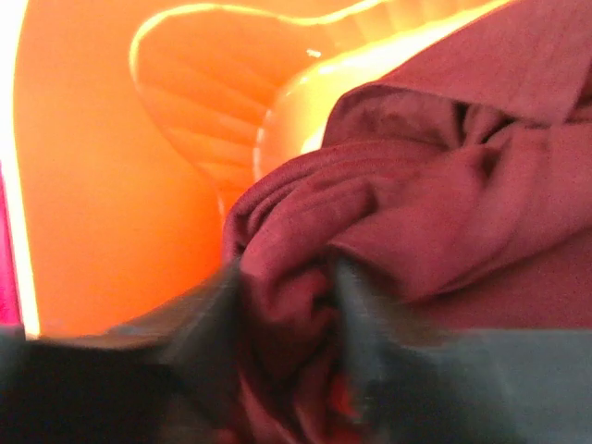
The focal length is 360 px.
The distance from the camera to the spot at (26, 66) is 12.2 cm.
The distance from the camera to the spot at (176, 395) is 6.4 cm.
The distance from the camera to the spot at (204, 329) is 8.1 cm.
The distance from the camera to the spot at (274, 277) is 11.6 cm.
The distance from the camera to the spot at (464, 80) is 14.7 cm.
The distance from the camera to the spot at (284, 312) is 11.4 cm.
